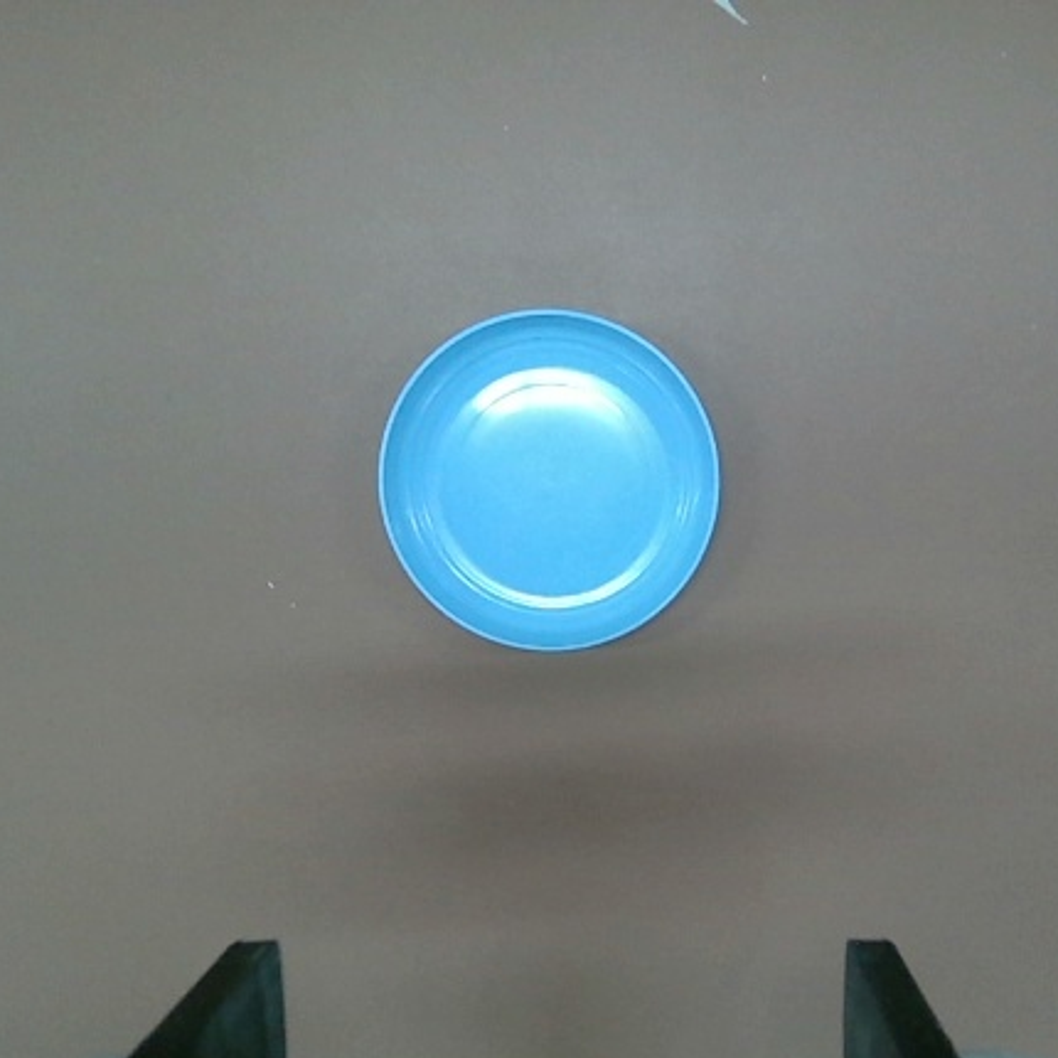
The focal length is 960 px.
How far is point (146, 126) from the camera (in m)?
0.54
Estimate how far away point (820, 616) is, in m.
0.60
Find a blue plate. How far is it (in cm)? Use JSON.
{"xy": [547, 456], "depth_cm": 56.8}
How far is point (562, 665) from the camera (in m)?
0.60
